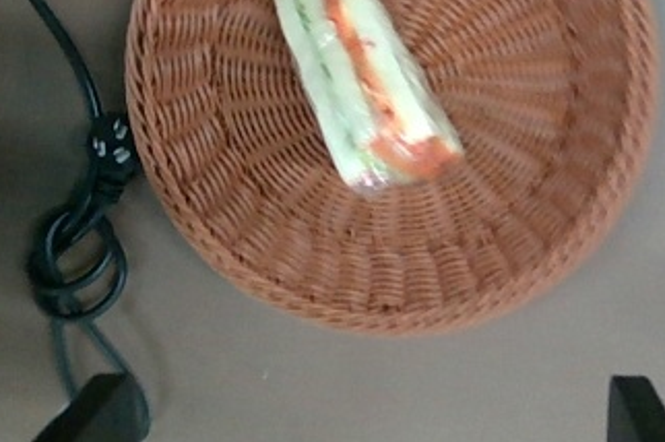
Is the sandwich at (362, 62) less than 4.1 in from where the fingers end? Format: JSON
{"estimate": false}
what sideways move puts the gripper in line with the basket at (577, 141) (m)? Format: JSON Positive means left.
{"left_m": -0.097}
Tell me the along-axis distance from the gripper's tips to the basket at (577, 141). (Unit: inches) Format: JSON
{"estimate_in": 12.6}
